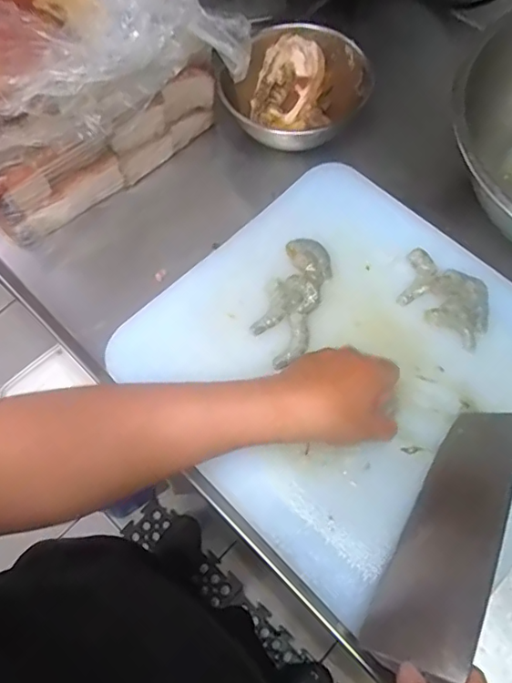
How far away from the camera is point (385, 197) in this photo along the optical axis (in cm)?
58.4

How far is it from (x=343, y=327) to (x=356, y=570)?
0.223 m

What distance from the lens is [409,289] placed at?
54.5cm

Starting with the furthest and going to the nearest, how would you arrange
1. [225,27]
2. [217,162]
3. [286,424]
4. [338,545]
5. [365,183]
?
1. [217,162]
2. [365,183]
3. [225,27]
4. [338,545]
5. [286,424]

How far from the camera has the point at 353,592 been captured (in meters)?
0.440

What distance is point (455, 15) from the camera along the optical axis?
717mm

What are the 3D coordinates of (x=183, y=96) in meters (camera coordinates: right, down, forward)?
(-0.079, -0.267, 0.594)

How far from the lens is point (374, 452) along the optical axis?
0.484 meters

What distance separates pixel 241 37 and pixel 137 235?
0.250 metres

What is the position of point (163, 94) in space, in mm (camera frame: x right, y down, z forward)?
(-97, -258, 571)

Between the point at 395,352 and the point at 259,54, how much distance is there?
39.1cm

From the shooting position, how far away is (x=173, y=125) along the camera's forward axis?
0.620 meters

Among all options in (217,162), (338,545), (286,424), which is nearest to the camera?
(286,424)

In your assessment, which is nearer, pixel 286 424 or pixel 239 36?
pixel 286 424

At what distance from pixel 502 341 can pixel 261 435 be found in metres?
0.278

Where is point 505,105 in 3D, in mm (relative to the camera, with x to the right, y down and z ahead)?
(277, -263, 608)

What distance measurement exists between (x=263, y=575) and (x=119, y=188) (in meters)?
0.931

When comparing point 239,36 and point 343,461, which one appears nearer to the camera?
point 343,461

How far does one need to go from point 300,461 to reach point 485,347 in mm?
210

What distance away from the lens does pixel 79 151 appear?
55.9 centimetres

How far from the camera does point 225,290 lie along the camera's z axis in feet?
1.812

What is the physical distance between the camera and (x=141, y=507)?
1275mm

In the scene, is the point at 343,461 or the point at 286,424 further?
the point at 343,461
